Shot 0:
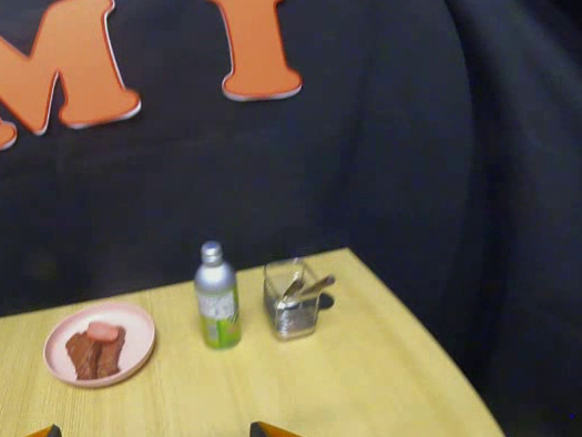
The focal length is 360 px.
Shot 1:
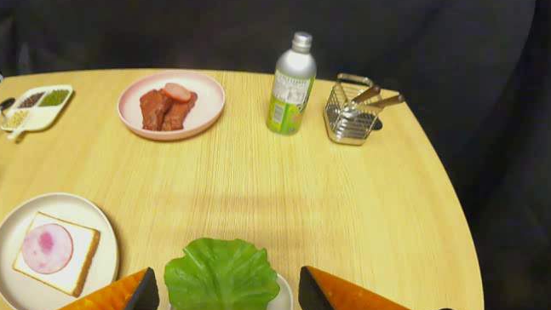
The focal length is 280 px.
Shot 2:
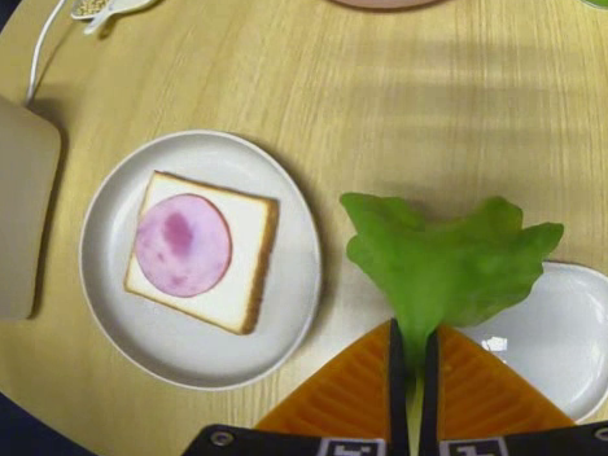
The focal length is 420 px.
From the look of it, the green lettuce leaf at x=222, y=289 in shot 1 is 0.164 meters from the camera.
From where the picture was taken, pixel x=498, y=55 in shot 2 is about 0.285 meters away.
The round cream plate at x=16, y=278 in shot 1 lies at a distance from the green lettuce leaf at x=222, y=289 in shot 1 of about 0.310 meters.
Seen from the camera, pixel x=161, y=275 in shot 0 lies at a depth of 0.767 meters.
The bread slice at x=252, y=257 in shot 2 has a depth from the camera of 0.289 meters.
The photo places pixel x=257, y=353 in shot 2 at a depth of 0.289 meters.
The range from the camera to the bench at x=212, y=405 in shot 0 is 0.430 meters.
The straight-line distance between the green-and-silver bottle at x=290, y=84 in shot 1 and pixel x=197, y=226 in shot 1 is 0.270 meters.
